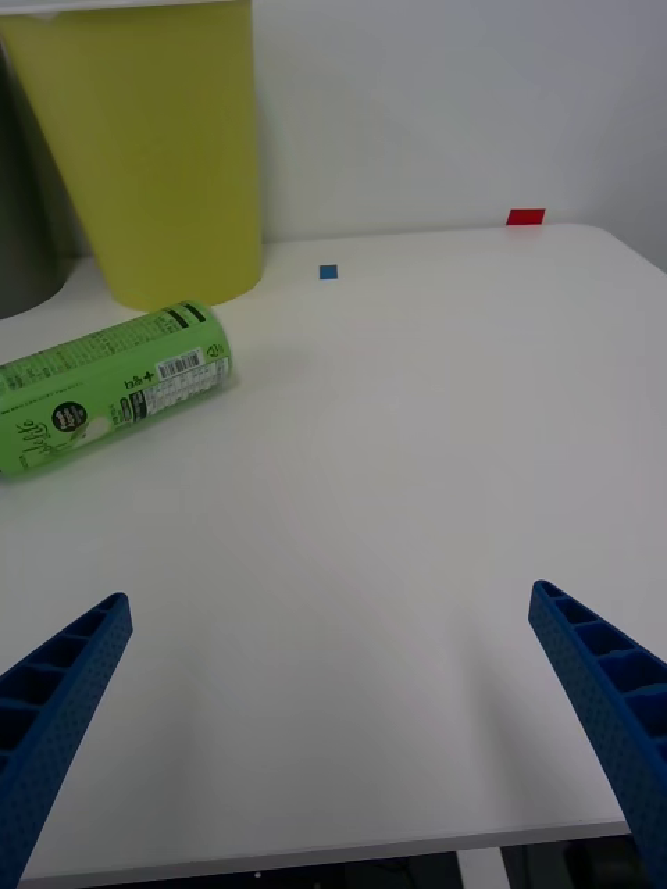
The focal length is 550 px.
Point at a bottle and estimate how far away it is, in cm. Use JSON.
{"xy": [54, 403], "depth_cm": 32.1}
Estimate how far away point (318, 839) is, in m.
0.186
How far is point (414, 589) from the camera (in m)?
0.264
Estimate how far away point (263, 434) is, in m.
0.364
